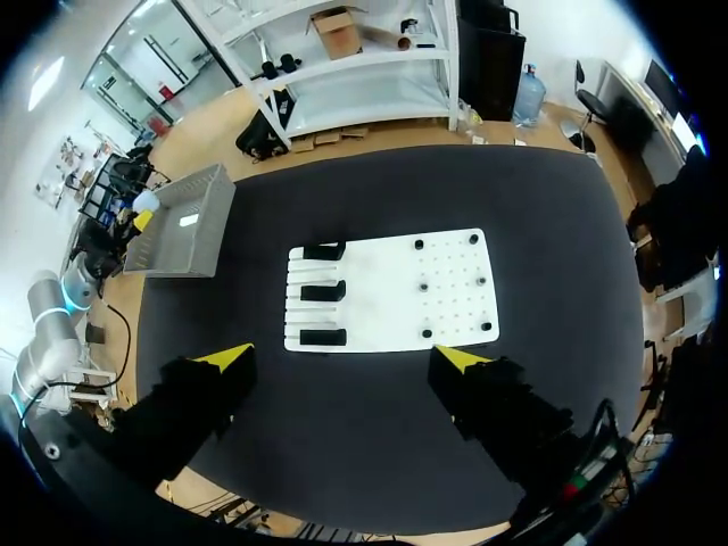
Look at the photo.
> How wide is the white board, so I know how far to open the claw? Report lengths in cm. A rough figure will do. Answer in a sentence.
I'd put it at 16cm.
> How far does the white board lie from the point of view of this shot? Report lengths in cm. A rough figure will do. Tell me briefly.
About 31cm from the camera.
